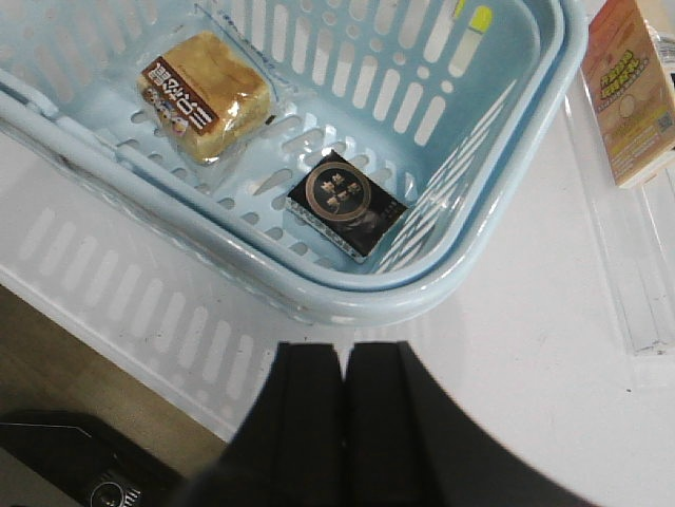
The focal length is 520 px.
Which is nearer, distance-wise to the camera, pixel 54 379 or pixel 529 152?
pixel 529 152

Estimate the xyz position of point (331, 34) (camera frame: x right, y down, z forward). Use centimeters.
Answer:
(-0.2, -14.7, 37.1)

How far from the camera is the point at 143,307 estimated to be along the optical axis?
0.365 metres

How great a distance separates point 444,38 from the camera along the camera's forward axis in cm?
32.6

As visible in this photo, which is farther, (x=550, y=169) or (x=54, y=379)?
(x=54, y=379)

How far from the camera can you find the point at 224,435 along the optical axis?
1.119ft

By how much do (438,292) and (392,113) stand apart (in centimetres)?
23.5

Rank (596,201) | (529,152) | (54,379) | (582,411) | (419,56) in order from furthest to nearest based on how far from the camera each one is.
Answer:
(54,379), (596,201), (582,411), (419,56), (529,152)

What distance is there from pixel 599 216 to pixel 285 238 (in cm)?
26.5

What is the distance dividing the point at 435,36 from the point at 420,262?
189mm

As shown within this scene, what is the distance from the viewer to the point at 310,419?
0.087 m

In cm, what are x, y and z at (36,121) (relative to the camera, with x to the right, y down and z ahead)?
(-11.5, -4.6, 20.3)

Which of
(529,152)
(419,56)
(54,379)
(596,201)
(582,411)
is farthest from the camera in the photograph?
(54,379)

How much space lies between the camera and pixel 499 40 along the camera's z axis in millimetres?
300

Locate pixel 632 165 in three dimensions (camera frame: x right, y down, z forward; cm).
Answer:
(24.1, -6.1, 42.3)

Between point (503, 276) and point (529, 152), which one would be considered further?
point (503, 276)

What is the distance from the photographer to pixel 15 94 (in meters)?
0.210

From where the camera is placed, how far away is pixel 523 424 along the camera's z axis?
36.8cm

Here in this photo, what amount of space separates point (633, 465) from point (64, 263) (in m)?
0.424

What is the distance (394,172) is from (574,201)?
0.156m

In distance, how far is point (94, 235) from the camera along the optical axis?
380 millimetres

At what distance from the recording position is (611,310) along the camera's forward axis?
40.8cm

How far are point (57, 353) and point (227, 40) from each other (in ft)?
2.719
